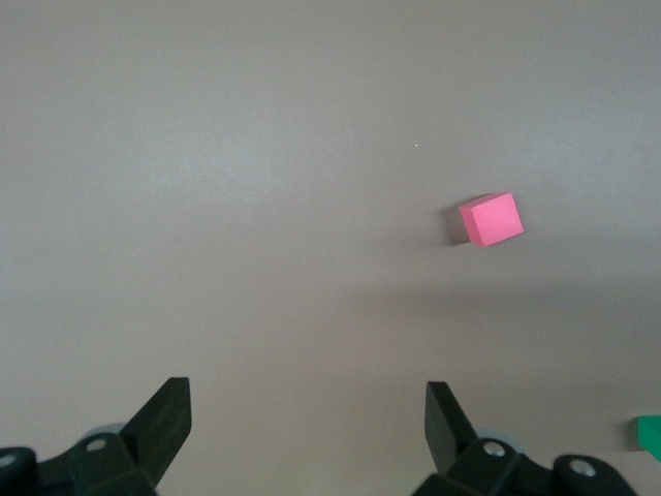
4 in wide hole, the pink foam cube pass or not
yep
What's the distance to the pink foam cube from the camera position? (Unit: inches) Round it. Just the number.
22
